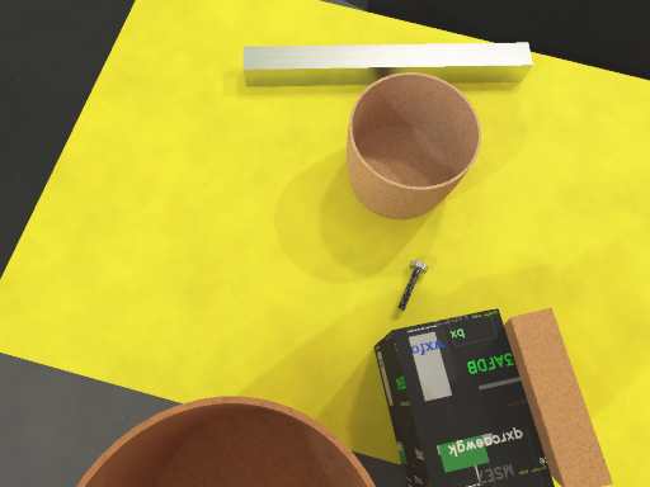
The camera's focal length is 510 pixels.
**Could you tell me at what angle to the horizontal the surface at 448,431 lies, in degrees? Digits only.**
0

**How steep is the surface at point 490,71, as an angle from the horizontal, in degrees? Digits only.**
88

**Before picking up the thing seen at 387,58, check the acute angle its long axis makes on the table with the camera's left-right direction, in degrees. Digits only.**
3

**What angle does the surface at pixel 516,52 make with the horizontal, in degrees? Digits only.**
0

